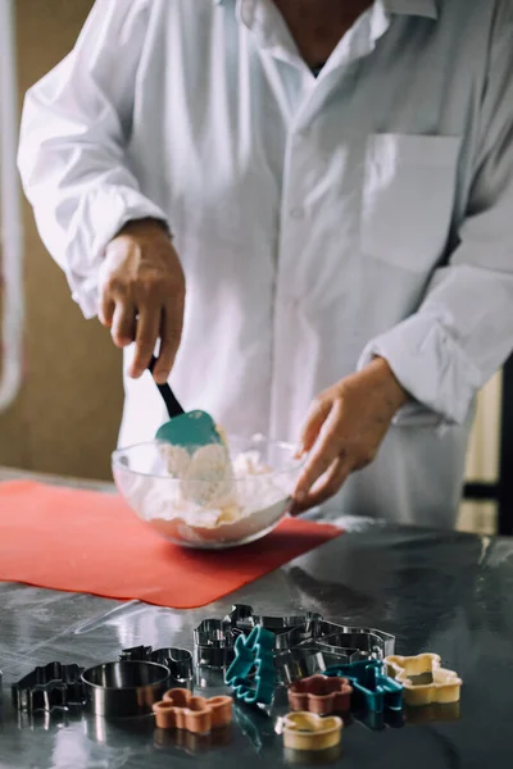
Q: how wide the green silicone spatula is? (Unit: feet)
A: 0.2 ft
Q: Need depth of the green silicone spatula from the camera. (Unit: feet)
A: 5.4 ft
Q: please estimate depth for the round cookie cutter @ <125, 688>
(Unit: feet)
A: 4.0 ft
